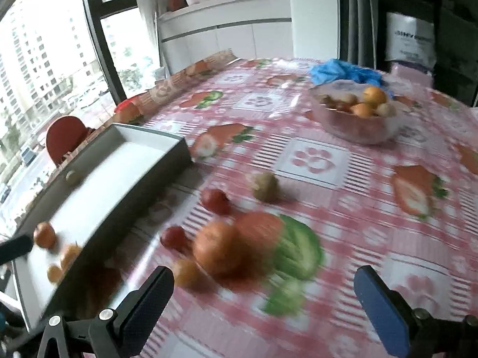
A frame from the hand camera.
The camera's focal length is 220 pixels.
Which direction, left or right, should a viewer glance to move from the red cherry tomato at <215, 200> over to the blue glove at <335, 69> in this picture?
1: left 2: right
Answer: 2
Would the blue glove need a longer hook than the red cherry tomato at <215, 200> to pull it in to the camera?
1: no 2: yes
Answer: 2
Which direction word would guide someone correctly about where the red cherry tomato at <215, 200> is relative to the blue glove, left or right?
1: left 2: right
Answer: 1
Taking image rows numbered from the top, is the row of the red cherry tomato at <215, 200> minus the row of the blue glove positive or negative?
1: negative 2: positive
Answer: 2
